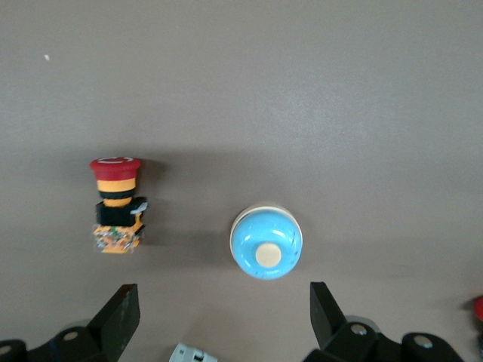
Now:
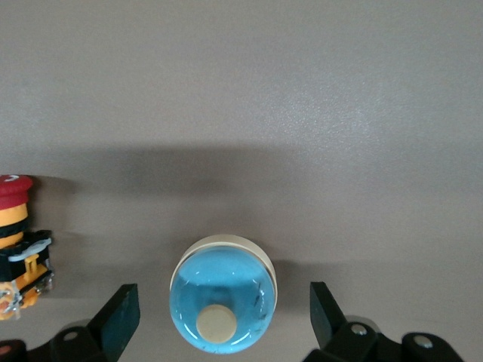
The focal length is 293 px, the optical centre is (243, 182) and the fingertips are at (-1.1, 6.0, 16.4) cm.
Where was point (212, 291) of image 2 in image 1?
[265, 235]
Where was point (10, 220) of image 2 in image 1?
[127, 187]
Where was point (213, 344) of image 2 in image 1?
[266, 268]
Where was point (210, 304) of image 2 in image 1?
[264, 243]
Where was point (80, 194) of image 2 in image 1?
[168, 172]
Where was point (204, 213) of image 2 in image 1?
[253, 188]
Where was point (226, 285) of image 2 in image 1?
[272, 233]
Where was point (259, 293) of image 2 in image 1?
[294, 238]
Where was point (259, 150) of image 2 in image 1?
[293, 146]
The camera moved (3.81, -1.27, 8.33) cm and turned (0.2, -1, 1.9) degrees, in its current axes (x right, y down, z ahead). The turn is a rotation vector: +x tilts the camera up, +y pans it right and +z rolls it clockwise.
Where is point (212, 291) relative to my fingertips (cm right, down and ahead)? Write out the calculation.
Same point in image 1: (265, 235)
Lens distortion: small
Without the rotation = (265, 235) rotated by (-0.2, 1, -1.9) degrees = (272, 235)
Parallax in x = 272 - 212 = 60 px
Pixels from centre = 272 - 243 = 29 px
Depth = (focal length × move right - pixels from centre × move ahead) / parallax = (293 × 3.81 - 29 × 8.33) / 60 = (1116.33 - 241.57) / 60 = 874.76 / 60 = 14.6 cm
Right of the camera = (x - centre x) × depth / focal length = (212 - 243) × 14.6 / 293 = -1.5 cm
Down from the camera = (y - centre y) × depth / focal length = (291 - 182) × 14.6 / 293 = 5.4 cm
From the fingertips = (right, down, depth) - fingertips = (-1.5, 5.4, 14.6) - (-1.1, 6.0, 16.4) = (-0.4, -0.6, -1.8) cm
Would the fingertips close on that exact spot? yes
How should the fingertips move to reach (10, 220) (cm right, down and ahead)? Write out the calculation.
Same point in image 1: (127, 187)
Lens distortion: small
Without the rotation = (127, 187) rotated by (-0.2, 1, -1.9) degrees = (133, 192)
Parallax in x = 133 - 10 = 123 px
Pixels from centre = 133 - 243 = -110 px
Depth = (focal length × move right - pixels from centre × move ahead) / parallax = (293 × 3.81 - (-110) × 8.33) / 123 = (1116.33 - (-916.3)) / 123 = 2032.63 / 123 = 16.5 cm
Right of the camera = (x - centre x) × depth / focal length = (10 - 243) × 16.5 / 293 = -13.1 cm
Down from the camera = (y - centre y) × depth / focal length = (220 - 182) × 16.5 / 293 = 2.1 cm
From the fingertips = (right, down, depth) - fingertips = (-13.1, 2.1, 16.5) - (-1.1, 6.0, 16.4) = (-12.0, -3.9, 0.1) cm
Would the fingertips close on that exact spot? no
